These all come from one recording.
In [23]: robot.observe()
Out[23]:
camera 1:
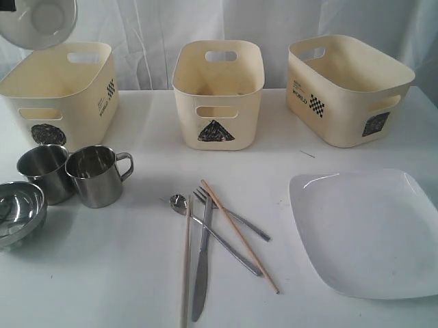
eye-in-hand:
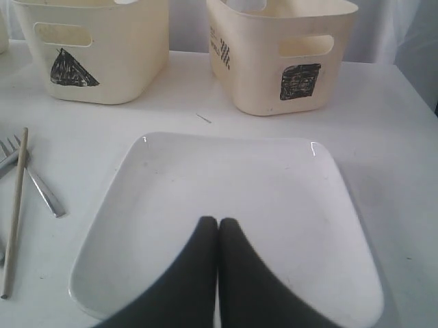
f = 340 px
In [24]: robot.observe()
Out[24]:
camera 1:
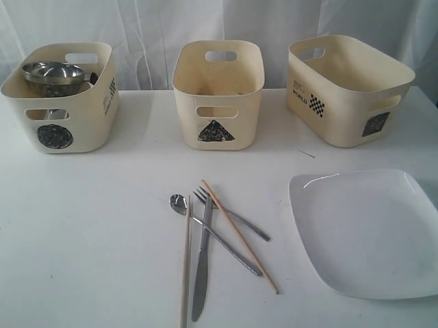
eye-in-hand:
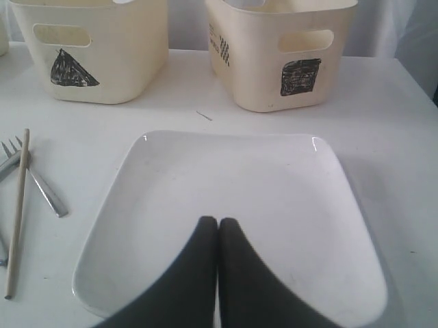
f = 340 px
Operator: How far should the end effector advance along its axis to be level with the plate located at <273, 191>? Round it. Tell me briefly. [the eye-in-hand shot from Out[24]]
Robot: The axial distance from the jaws to the plate located at <273, 191> is 23 centimetres.
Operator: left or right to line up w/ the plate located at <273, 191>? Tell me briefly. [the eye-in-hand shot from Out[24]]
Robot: With respect to the fingers, the plate located at <273, 191> is located on the right.
